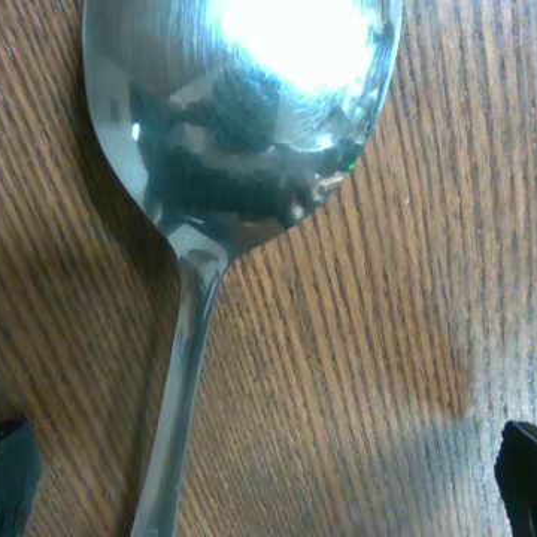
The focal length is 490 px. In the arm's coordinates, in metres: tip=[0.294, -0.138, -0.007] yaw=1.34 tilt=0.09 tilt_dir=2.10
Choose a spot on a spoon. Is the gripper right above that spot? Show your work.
Spoon: at (237, 121)
Where the gripper would land: (258, 428)
Error right in the image: about -0.004 m
Error up in the image: about 0.061 m
Image right, in the arm's axes = (cos(yaw), sin(yaw)) = (cos(1.34), sin(1.34)) = (0.229, 0.973)
Image up, in the arm's axes = (-sin(yaw), cos(yaw)) = (-0.973, 0.229)
Move = error right * image right + error up * image up = -0.004 * (0.229, 0.973) + 0.061 * (-0.973, 0.229) = (-0.060, 0.010) m
Goal = tip + move = (0.294, -0.138) + (-0.060, 0.010) = (0.234, -0.128) m
Distance to move = sqrt((-0.060)^2 + 0.010^2) = 0.061 m
Lined up (within 0.02 m)? 0.061 >= 0.02, so no
